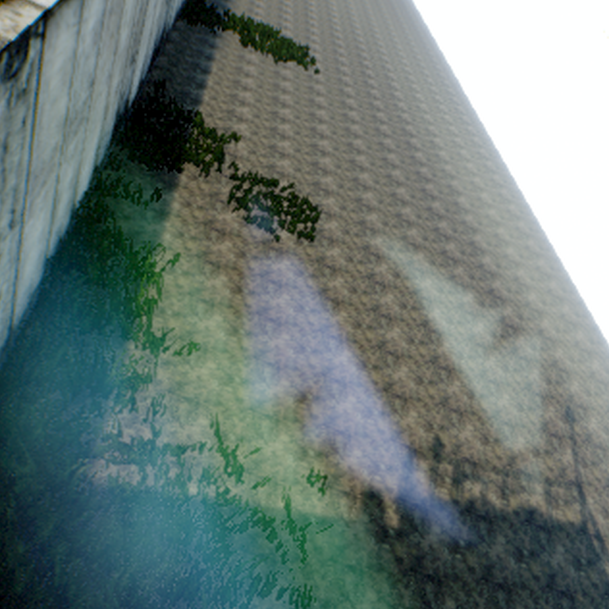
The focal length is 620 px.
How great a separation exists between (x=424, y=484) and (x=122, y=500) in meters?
3.77

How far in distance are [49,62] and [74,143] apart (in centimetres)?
213

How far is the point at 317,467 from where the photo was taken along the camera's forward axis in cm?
761

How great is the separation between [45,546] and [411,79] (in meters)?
22.6

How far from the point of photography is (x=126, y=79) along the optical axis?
35.1ft

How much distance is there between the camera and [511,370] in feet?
35.9

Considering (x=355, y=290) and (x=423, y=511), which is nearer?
(x=423, y=511)

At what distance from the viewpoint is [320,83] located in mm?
19421

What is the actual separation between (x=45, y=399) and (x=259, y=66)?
13.6m

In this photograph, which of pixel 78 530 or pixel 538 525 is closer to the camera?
pixel 78 530

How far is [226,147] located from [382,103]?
872 centimetres

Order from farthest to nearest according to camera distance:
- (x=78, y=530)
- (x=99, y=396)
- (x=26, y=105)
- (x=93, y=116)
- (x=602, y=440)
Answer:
1. (x=602, y=440)
2. (x=93, y=116)
3. (x=99, y=396)
4. (x=78, y=530)
5. (x=26, y=105)

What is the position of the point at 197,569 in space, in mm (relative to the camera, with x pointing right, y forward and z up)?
(-977, 5892, -2524)

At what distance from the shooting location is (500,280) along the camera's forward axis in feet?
45.2

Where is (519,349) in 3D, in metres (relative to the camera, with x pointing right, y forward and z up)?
(4.28, 11.66, -0.90)

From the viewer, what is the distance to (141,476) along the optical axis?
641 centimetres

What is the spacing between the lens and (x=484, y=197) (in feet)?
57.9

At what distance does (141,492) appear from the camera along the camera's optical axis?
21.3 feet

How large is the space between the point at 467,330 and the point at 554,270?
214 inches

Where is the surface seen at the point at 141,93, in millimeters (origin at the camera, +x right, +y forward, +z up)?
(-3165, 14030, 4250)

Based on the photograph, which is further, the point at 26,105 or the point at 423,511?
the point at 423,511

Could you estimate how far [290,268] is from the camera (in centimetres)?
1091

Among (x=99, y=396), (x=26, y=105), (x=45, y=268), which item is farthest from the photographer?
(x=45, y=268)
